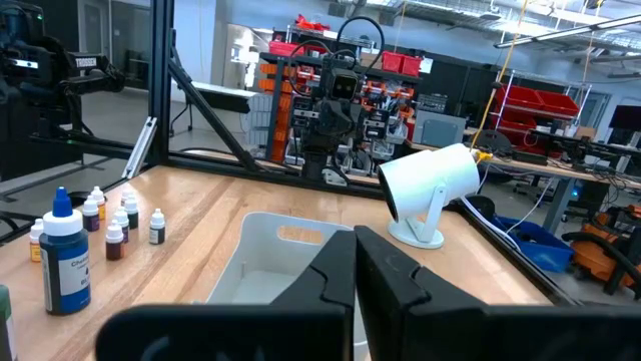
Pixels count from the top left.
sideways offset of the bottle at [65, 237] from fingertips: Left 0.235 m.
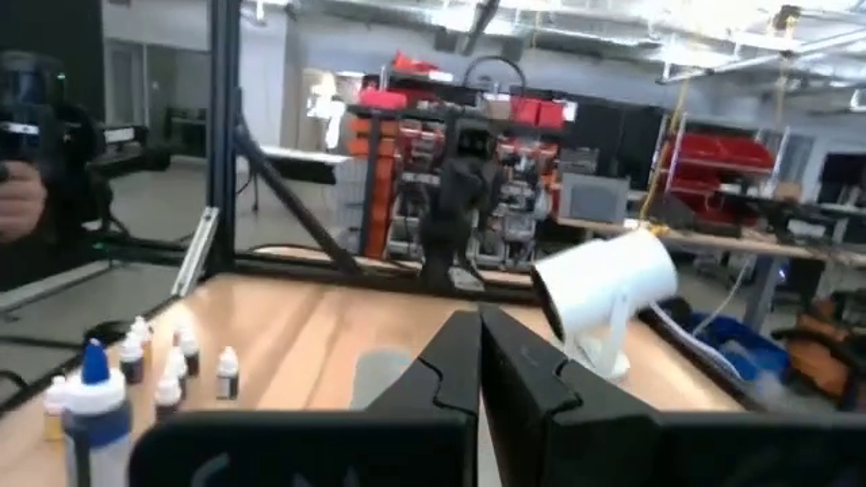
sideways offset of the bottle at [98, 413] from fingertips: Left 0.209 m.
